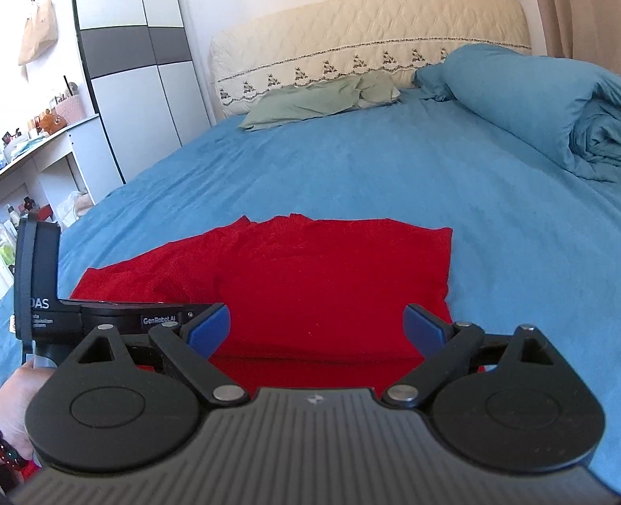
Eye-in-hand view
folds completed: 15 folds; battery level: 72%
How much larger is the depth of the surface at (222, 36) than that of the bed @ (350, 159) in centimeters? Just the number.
79.9
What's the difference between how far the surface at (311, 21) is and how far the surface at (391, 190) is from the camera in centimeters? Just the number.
80.6
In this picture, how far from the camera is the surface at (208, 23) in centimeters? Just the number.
137.7
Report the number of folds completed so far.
15 folds
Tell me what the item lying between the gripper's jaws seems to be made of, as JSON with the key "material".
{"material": "fabric"}
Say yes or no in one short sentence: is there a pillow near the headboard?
Yes, there is a pillow near the headboard.
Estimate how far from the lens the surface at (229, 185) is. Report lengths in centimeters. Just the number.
59.0
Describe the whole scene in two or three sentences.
A bedroom is seen from behind a dark gripper with two jaws. A red cloth lies on a bed covered in blue fabric, with a green pillow and a rolled-up blue cover near the cream quilted headboard. A cabinet and a white table with assorted items stand on the left.
